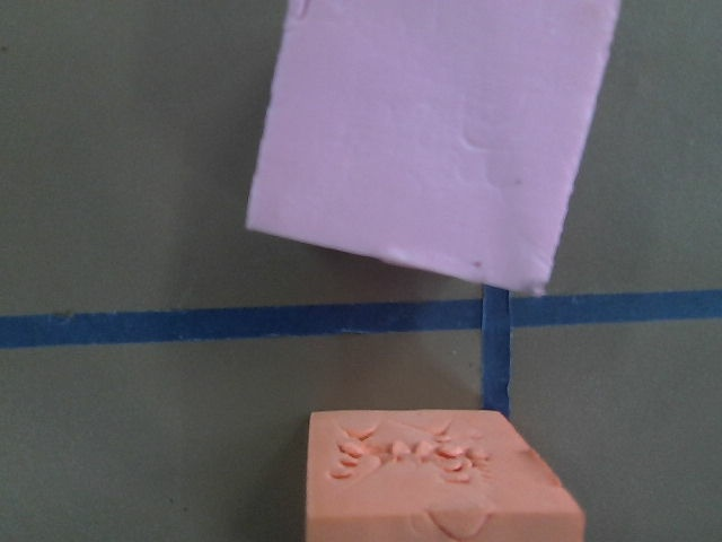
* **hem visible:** N
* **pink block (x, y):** (430, 134)
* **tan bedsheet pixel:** not in view
